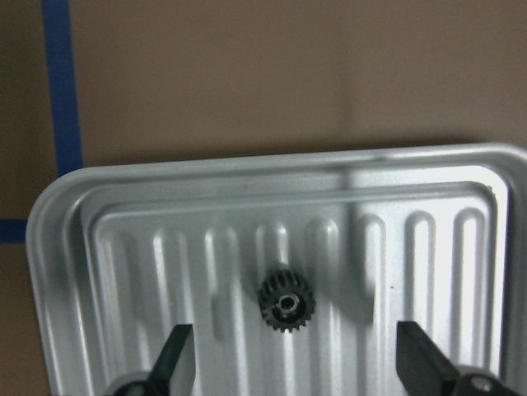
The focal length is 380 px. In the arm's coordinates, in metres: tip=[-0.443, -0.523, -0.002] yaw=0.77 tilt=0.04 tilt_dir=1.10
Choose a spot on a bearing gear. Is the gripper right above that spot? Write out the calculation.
Bearing gear: pixel (286, 304)
Spot straight below the gripper: (292, 330)
Gap right in the picture: about -0.003 m
Gap up in the picture: about 0.016 m
Picture right, in the arm's axes = (cos(yaw), sin(yaw)) = (cos(0.77), sin(0.77)) = (0.718, 0.696)
Picture up, in the arm's axes = (-sin(yaw), cos(yaw)) = (-0.696, 0.718)
Move = gap right * picture right + gap up * picture up = -0.003 * (0.718, 0.696) + 0.016 * (-0.696, 0.718) = (-0.013, 0.009) m
New position = tip + move = (-0.443, -0.523) + (-0.013, 0.009) = (-0.456, -0.514) m
Length of the move = sqrt((-0.013)^2 + 0.009^2) = 0.016 m
Lined up (within 0.02 m)? 0.016 < 0.02, so yes
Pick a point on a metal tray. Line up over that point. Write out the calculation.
Metal tray: pixel (51, 247)
Spot straight below the gripper: (292, 330)
Gap right in the picture: about -0.096 m
Gap up in the picture: about 0.040 m
Picture right, in the arm's axes = (cos(yaw), sin(yaw)) = (cos(0.77), sin(0.77)) = (0.718, 0.696)
Picture up, in the arm's axes = (-sin(yaw), cos(yaw)) = (-0.696, 0.718)
Move = gap right * picture right + gap up * picture up = -0.096 * (0.718, 0.696) + 0.040 * (-0.696, 0.718) = (-0.097, -0.038) m
New position = tip + move = (-0.443, -0.523) + (-0.097, -0.038) = (-0.540, -0.561) m
Length of the move = sqrt((-0.097)^2 + (-0.038)^2) = 0.104 m
Lined up before the move (within 0.02 m)? 0.104 >= 0.02, so no
